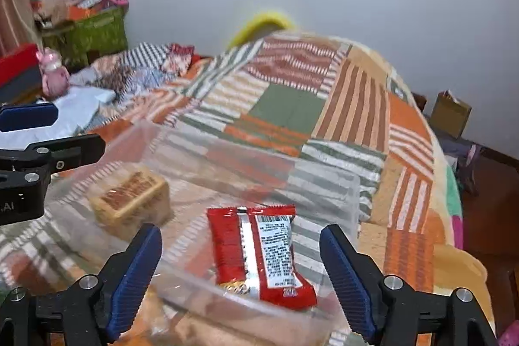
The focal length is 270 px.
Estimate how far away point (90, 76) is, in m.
0.951
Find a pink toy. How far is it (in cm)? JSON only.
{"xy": [55, 75], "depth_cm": 84.3}
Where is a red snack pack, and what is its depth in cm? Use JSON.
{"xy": [252, 239], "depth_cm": 23.3}
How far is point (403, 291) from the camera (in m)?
0.064
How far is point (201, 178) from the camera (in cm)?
34.0
